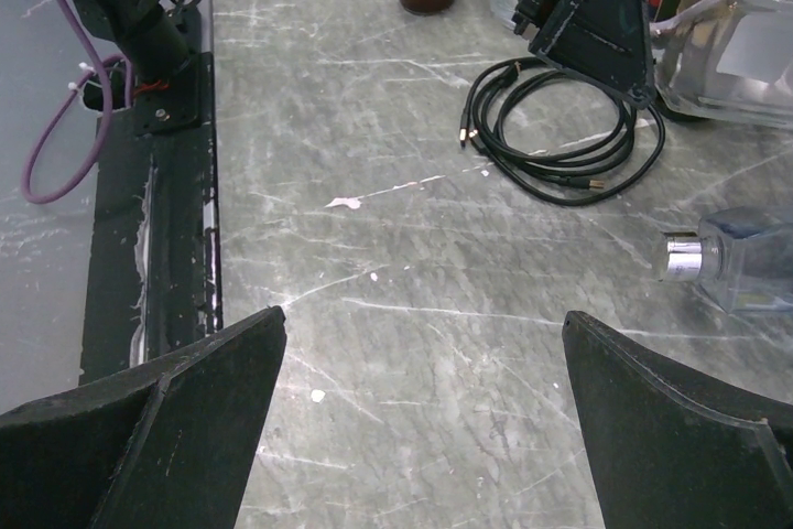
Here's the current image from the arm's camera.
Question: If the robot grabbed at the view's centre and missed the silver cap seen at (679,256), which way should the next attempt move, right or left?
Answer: right

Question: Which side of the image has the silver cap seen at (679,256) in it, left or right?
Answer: right

